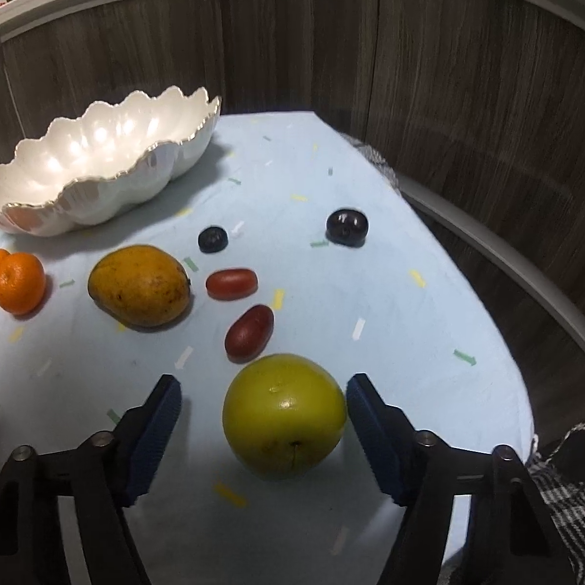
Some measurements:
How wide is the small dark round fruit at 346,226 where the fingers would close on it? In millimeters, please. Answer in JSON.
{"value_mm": 29}
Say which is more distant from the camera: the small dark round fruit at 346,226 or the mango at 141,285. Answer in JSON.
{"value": "small dark round fruit"}
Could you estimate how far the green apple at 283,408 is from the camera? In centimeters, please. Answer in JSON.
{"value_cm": 9.4}
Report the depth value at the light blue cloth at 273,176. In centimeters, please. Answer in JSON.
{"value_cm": 26.9}
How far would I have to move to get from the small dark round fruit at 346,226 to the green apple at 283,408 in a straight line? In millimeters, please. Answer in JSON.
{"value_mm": 140}
